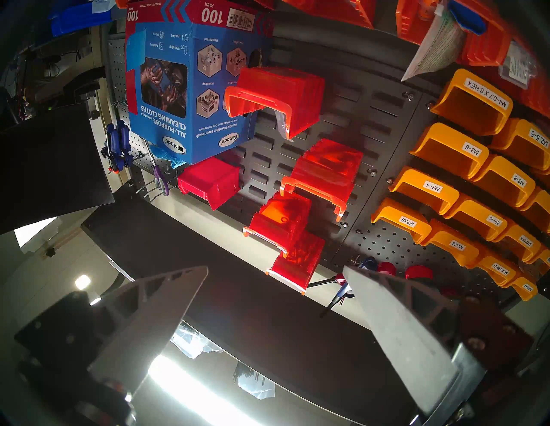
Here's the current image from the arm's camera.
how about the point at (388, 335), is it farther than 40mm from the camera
Yes.

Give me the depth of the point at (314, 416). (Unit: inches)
52.5in.

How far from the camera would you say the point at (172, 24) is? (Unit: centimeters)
21.7cm.

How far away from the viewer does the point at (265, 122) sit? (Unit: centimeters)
45.3cm.

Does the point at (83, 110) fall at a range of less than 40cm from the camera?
No.

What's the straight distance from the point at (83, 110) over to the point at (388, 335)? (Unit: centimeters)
79.7cm.

